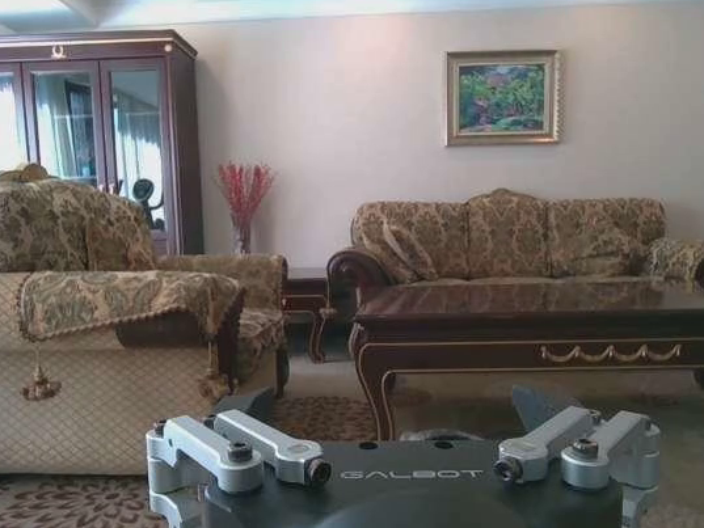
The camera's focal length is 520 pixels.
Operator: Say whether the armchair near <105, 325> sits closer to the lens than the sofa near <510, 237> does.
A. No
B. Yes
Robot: B
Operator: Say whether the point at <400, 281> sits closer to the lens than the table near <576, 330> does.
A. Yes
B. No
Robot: B
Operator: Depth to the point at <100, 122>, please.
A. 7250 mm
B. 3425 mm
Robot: B
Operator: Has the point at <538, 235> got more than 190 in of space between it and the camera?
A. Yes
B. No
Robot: B
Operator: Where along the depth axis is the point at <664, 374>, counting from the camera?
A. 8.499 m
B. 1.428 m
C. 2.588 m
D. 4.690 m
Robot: C
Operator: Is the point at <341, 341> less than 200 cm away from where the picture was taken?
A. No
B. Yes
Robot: A
